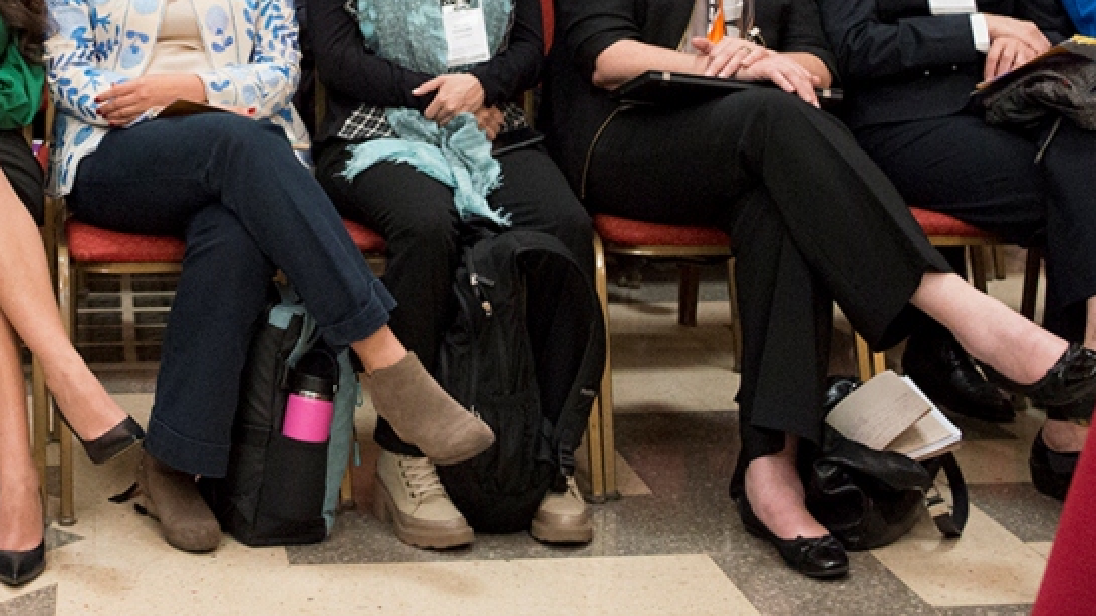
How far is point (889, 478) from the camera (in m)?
3.773
